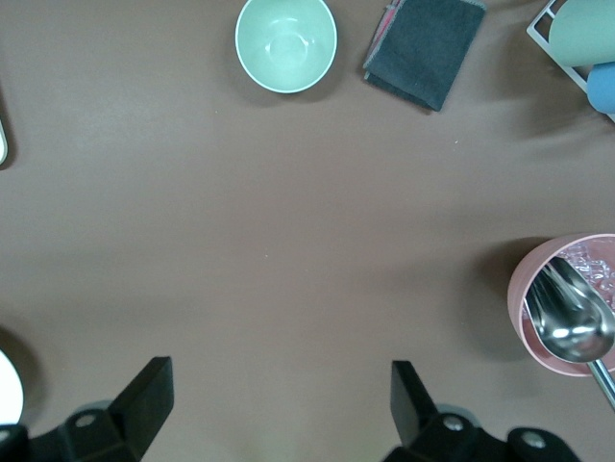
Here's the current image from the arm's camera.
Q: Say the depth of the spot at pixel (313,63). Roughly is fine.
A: 0.46 m.
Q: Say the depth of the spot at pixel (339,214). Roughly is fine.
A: 0.53 m.
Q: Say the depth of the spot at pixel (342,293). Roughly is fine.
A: 0.56 m.
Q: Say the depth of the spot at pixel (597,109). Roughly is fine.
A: 0.47 m.
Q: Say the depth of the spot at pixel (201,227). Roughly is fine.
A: 0.53 m.
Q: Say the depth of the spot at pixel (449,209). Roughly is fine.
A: 0.53 m.
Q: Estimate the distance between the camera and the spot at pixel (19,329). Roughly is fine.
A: 0.57 m.
